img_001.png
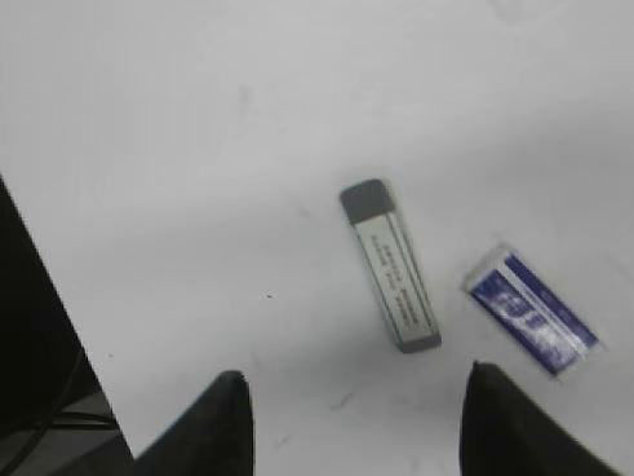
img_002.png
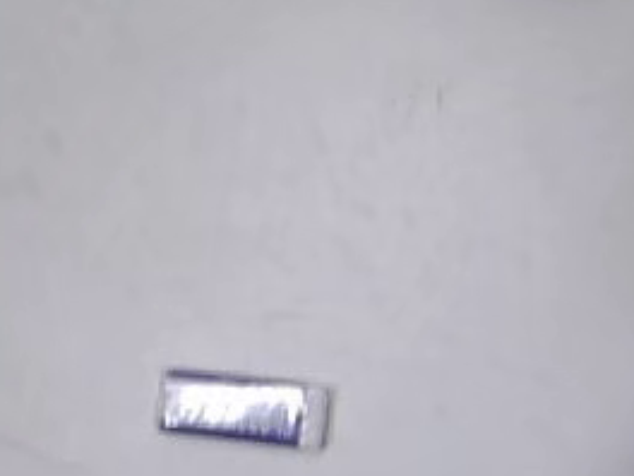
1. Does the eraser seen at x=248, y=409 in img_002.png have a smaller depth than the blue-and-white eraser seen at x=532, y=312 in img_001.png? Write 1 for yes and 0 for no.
0
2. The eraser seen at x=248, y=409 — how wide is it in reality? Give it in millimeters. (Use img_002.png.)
Approx. 19 mm
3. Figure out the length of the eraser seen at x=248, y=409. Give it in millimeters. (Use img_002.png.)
Approx. 53 mm
